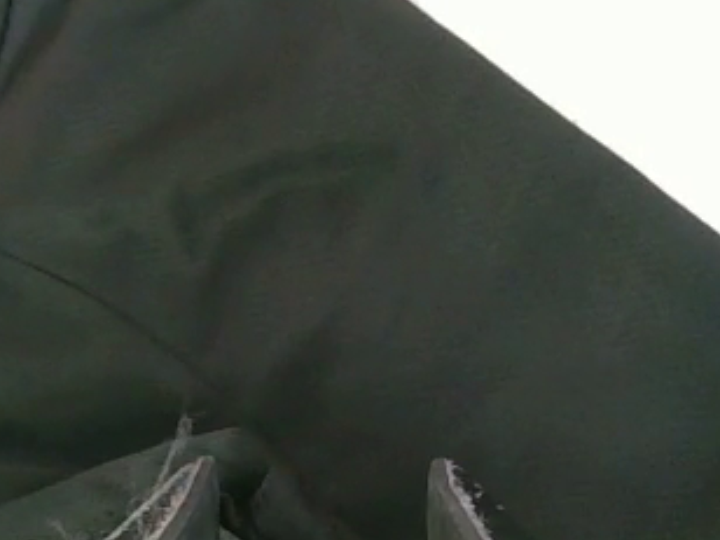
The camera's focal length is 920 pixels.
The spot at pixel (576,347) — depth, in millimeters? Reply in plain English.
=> The camera sees the spot at pixel (576,347) at a depth of 166 millimeters.
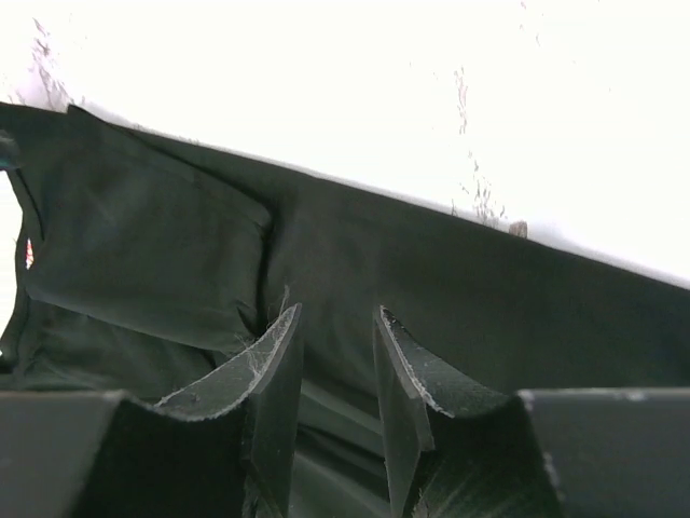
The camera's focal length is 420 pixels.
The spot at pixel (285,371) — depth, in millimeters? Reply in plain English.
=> The camera sees the spot at pixel (285,371) at a depth of 103 millimeters.
